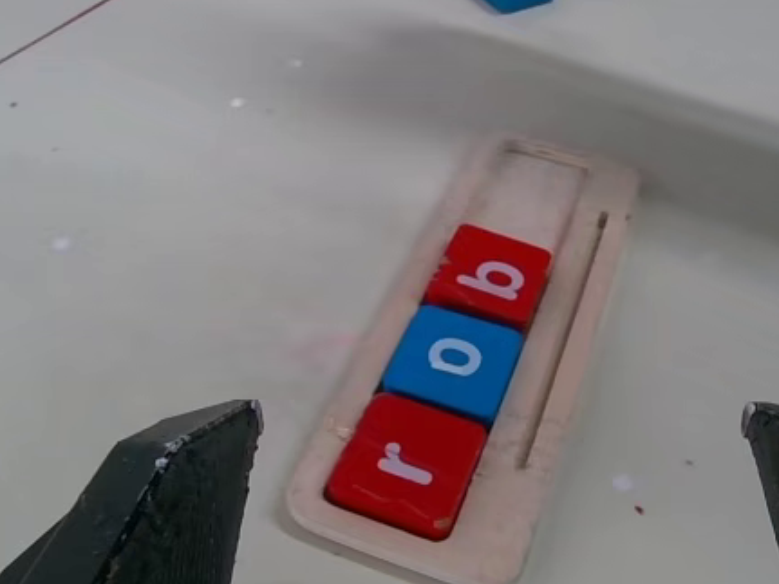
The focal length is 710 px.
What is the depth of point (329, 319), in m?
0.205
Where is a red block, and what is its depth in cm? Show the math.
Position in the image: (405, 469)
Opposite edges: (350, 442), (467, 486)
Apparent span = sqrt((467 - 350)^2 + (486 - 442)^2) = 125 px
True span ≈ 3.1 cm
Distance = focal length * true span / apparent span = 710 * 3.1 / 125 = 17.6 cm
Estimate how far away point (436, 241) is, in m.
0.226
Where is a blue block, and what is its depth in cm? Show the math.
Position in the image: (452, 362)
Opposite edges: (400, 343), (508, 379)
Apparent span = sqrt((508 - 400)^2 + (379 - 343)^2) = 114 px
True span ≈ 3.1 cm
Distance = focal length * true span / apparent span = 710 * 3.1 / 114 = 19.3 cm
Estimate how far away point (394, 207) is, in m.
0.236
